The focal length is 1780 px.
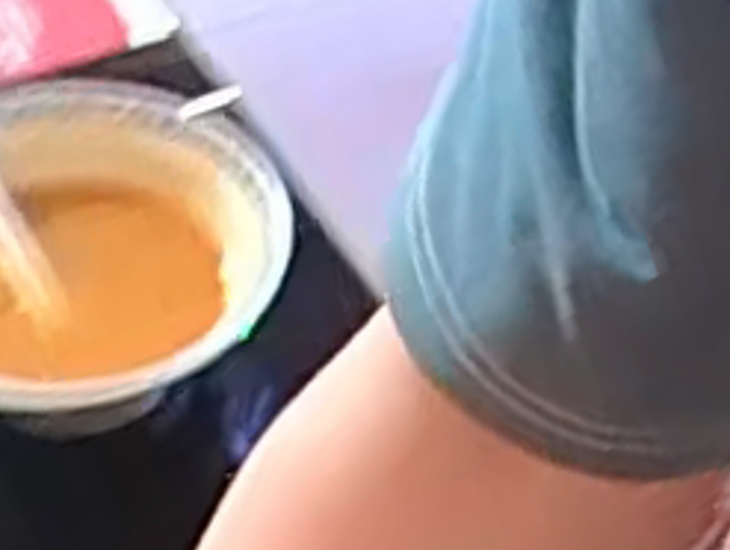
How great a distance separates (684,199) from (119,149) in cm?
51.9

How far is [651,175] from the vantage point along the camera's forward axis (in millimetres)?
318

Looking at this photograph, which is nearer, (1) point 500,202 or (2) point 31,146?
(1) point 500,202

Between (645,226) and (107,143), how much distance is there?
0.514 m

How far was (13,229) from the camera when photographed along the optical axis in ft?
2.643

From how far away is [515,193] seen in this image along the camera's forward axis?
35.4 cm

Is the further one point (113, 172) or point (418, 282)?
point (113, 172)

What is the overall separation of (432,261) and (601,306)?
4.8 cm

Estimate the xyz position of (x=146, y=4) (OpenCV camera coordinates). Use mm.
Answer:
(-120, -148, 990)

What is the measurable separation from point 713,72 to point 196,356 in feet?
1.415

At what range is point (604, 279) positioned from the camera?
0.335 metres

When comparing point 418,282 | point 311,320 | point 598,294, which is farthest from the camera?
point 311,320

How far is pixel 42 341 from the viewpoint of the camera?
2.487ft

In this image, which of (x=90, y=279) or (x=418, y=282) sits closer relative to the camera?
(x=418, y=282)

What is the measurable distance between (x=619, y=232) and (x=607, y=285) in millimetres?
12

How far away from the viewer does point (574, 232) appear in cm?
33.9

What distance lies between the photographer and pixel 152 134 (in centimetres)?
80.2

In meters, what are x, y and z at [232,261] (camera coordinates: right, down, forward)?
(-0.054, -0.005, 0.732)

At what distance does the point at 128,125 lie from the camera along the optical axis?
80.1 centimetres

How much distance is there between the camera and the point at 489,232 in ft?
1.189

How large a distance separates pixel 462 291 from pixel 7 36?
63.7 centimetres

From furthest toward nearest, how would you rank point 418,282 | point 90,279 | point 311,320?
point 311,320 → point 90,279 → point 418,282

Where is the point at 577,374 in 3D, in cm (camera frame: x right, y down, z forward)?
(4.4, 2.0, 36.4)
